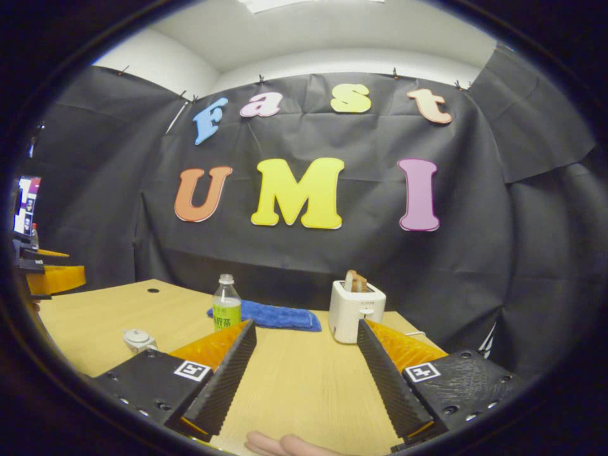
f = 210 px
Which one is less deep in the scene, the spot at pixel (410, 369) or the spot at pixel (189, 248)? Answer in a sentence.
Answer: Comparing how far the spot at pixel (410, 369) and the spot at pixel (189, 248) are from the camera, the nearer is the spot at pixel (410, 369).
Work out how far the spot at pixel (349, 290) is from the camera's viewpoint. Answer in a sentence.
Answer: From the viewpoint of this photo, the spot at pixel (349, 290) is 55.5 cm away.
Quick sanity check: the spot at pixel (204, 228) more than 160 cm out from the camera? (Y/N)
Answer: N
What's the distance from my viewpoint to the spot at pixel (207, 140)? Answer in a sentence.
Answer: From the viewpoint of this photo, the spot at pixel (207, 140) is 96.1 cm away.
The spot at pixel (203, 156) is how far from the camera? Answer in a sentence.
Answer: The range from the camera to the spot at pixel (203, 156) is 94.3 cm.
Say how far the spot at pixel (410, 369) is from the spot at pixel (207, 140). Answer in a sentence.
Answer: The 3D distance between the spot at pixel (410, 369) and the spot at pixel (207, 140) comes to 125.6 cm.
